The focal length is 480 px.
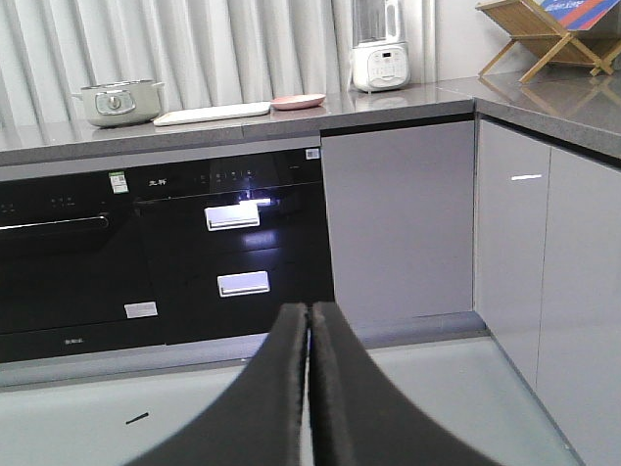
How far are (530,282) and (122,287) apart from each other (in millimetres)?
1197

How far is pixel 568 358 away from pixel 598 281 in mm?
239

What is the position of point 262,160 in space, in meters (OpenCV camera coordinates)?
(-0.147, -0.222, 1.469)

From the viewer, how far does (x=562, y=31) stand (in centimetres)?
146.1

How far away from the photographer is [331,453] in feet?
0.226

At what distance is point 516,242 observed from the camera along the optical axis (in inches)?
50.24

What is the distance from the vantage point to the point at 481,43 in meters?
1.954

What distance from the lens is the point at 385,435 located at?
0.067m

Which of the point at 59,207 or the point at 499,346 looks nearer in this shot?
the point at 59,207

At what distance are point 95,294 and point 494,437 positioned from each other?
1.246m

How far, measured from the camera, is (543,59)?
4.922 ft

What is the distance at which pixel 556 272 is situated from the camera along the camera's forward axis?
3.536ft

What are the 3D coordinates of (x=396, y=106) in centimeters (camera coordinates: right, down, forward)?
(25.7, -38.2, 145.2)

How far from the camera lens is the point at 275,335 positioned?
0.098 metres

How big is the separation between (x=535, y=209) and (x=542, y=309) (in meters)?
0.242

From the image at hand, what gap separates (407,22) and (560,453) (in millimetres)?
1552

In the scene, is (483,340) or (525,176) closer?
(525,176)

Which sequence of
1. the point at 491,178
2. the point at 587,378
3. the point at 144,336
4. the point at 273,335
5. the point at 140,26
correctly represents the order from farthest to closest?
the point at 140,26
the point at 144,336
the point at 491,178
the point at 587,378
the point at 273,335

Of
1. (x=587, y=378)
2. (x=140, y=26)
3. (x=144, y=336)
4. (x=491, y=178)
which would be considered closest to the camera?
(x=587, y=378)

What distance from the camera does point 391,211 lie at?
154.5 cm

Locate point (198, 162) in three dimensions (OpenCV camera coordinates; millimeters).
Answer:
(-328, -208, 1419)

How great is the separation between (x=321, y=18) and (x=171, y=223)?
3.362ft

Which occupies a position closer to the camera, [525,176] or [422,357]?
[525,176]
